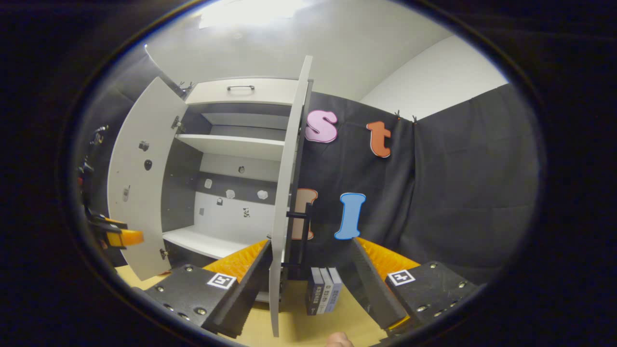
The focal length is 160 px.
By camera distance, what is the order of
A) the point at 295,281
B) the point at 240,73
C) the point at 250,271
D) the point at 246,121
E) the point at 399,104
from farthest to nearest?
1. the point at 240,73
2. the point at 399,104
3. the point at 295,281
4. the point at 246,121
5. the point at 250,271

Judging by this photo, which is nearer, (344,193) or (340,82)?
(344,193)

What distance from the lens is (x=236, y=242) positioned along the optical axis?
590 mm

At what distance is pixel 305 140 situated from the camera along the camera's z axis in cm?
77.7

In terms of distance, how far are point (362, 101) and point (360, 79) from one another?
1.192 ft

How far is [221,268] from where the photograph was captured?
0.271ft

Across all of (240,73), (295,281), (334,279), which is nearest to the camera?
(334,279)

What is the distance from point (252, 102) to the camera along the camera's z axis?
16.93 inches

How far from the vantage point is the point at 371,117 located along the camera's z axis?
812 millimetres

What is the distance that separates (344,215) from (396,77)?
4.992 ft

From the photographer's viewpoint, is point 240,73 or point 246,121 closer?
point 246,121

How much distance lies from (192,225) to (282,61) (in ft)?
5.443

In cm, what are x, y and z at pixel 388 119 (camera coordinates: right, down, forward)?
(49.6, -40.8, 81.3)

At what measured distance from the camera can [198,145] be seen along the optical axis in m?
0.518

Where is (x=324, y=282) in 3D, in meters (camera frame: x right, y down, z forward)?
(0.061, 0.468, 0.470)

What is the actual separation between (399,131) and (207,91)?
101.0 cm

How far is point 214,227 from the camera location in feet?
2.085

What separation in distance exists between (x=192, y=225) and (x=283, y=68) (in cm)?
167.3

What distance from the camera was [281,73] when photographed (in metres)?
1.271

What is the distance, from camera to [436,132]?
608 millimetres

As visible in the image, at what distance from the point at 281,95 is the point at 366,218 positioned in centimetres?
78.6

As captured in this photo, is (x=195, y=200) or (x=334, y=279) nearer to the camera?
(x=334, y=279)

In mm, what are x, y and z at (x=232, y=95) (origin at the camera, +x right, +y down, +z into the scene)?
(-268, -324, 422)
